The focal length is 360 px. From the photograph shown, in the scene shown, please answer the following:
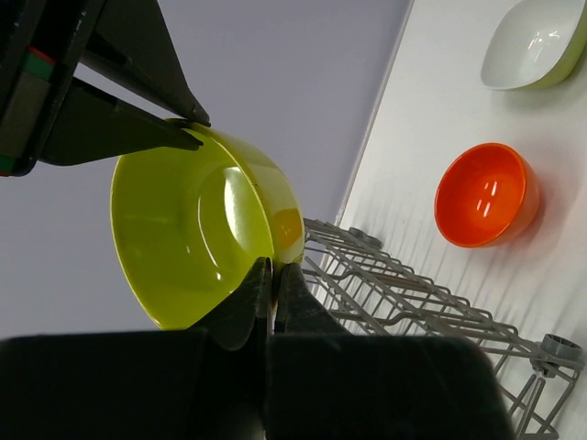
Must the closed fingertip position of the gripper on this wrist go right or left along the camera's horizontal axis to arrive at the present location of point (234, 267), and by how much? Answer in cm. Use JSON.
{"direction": "left", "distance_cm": 2.9}

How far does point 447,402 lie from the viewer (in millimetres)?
30

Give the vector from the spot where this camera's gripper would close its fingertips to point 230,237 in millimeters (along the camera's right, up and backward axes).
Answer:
(-32, 9, -56)

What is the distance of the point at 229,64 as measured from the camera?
639mm

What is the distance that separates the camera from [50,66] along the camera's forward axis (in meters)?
0.081

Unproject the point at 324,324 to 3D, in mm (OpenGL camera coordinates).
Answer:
(6, -22, -80)

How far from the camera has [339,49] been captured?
0.688 m

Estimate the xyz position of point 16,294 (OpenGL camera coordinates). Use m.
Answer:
(-0.494, -0.123, -0.626)

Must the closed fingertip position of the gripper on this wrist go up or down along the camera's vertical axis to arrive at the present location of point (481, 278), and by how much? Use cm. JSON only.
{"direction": "down", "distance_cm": 4.4}

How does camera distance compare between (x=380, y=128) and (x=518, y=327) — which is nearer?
(x=518, y=327)

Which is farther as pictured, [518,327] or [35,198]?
[35,198]

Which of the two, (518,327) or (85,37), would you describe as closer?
(85,37)

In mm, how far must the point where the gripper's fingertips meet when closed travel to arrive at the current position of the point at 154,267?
94

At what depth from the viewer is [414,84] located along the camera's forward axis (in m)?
0.611

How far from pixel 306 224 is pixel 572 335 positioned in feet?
1.197

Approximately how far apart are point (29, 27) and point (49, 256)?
2.241 ft

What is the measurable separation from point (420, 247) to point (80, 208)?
57.2 centimetres

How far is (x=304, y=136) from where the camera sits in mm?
712

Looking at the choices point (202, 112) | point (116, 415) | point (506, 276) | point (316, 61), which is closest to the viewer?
point (116, 415)

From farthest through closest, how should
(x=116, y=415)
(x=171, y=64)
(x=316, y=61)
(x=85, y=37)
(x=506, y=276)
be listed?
(x=316, y=61) > (x=506, y=276) > (x=171, y=64) > (x=85, y=37) > (x=116, y=415)

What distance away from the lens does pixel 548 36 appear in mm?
385

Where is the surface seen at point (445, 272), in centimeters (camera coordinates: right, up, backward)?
(19.0, -6.1, -45.6)

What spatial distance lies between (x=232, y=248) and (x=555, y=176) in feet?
1.102

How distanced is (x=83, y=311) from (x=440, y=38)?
795 millimetres

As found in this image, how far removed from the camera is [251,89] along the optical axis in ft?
2.168

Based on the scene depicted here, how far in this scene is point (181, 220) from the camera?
0.211m

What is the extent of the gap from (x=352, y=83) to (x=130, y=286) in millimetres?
638
